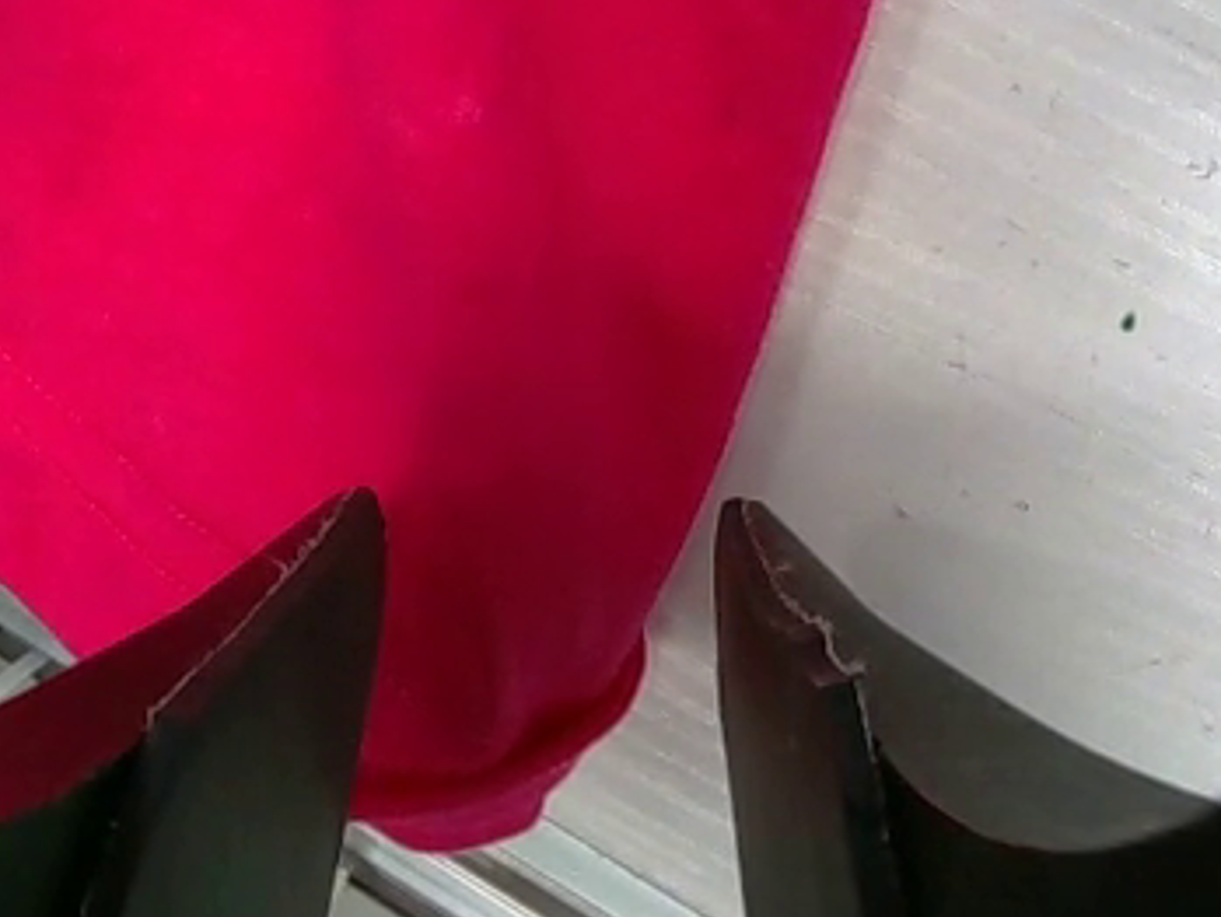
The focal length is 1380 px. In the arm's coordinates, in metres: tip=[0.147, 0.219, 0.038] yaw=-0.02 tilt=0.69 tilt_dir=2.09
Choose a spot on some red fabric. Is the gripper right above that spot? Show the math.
Red fabric: pixel (208, 19)
Going straight down, the gripper lands at: (590, 494)
Offset right in the image ≈ -0.047 m
Offset up in the image ≈ 0.052 m
Image right, in the arm's axes = (cos(yaw), sin(yaw)) = (cos(-0.02), sin(-0.02)) = (1.000, -0.020)
Image up, in the arm's axes = (-sin(yaw), cos(yaw)) = (0.020, 1.000)
Move = offset right × image right + offset up × image up = -0.047 × (1.000, -0.020) + 0.052 × (0.020, 1.000) = (-0.046, 0.053) m
New position = tip + move = (0.147, 0.219) + (-0.046, 0.053) = (0.101, 0.272) m
Distance to move = √((-0.046)² + 0.053²) = 0.070 m
Lined up (within 0.02 m)? 0.070 ≥ 0.02, so no
